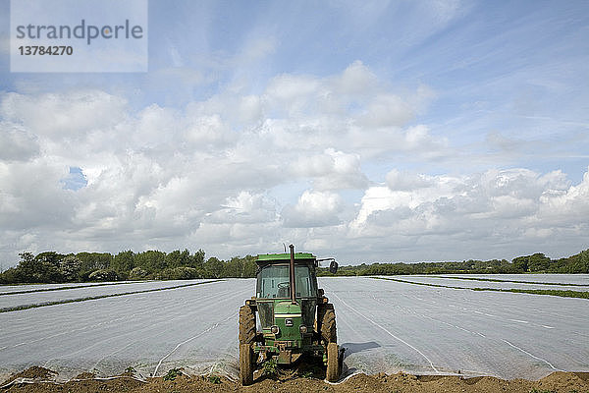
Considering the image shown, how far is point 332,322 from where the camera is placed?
9.35m

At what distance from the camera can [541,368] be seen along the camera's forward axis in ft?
31.3

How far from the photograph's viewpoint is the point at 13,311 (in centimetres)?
2294

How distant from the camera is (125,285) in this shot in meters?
56.3

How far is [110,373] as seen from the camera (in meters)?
9.77

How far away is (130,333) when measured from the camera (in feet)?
48.4

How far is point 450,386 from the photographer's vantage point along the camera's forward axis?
857 centimetres

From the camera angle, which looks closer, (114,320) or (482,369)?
(482,369)

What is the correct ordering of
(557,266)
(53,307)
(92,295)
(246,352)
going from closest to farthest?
(246,352) < (53,307) < (92,295) < (557,266)

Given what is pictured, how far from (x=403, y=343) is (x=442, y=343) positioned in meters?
0.93

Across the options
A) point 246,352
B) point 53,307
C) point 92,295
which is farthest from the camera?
point 92,295

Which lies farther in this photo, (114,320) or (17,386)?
(114,320)

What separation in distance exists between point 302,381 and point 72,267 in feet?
228

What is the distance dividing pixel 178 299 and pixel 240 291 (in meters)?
8.99

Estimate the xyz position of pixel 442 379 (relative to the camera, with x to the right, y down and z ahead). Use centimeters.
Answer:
(267, 331, 892)

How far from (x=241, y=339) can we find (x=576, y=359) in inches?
273

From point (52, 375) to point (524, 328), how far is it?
12.7m

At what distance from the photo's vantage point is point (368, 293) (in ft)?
111

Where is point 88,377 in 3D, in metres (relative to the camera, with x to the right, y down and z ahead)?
(-3.96, 3.49, 9.50)

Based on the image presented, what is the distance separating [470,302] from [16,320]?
20.8 metres

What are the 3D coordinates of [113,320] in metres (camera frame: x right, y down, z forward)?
(-6.83, 4.68, 18.59)

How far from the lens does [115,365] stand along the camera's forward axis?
10.3 metres

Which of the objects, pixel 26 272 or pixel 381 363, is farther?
pixel 26 272
